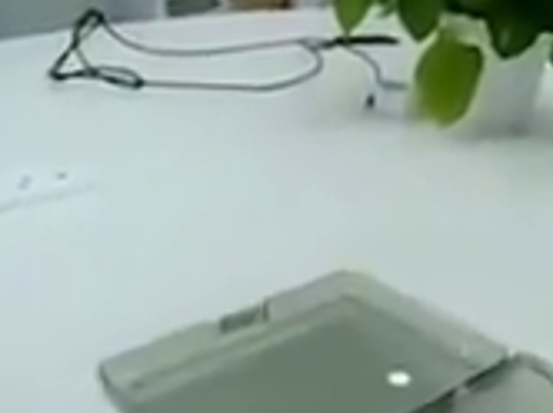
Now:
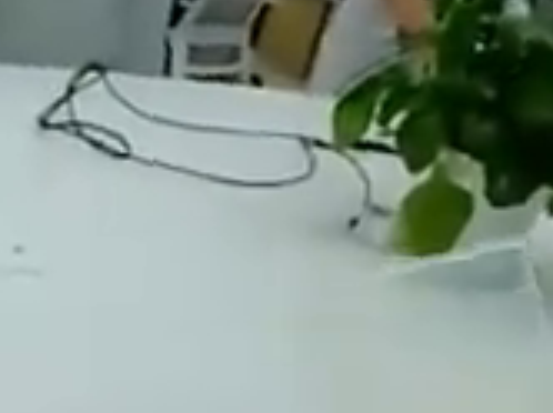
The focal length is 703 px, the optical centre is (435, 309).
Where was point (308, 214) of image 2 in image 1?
[325, 102]
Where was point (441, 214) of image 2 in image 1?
[453, 74]
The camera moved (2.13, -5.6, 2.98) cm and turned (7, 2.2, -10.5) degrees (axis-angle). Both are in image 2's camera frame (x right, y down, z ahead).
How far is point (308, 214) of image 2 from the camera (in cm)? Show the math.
Match in image 1: (325, 102)
Lens distortion: too large to triangulate
Depth by eye ≈ 74.6 cm
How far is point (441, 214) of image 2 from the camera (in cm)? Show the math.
Match in image 1: (453, 74)
Lens distortion: too large to triangulate
Depth by eye ≈ 66.0 cm
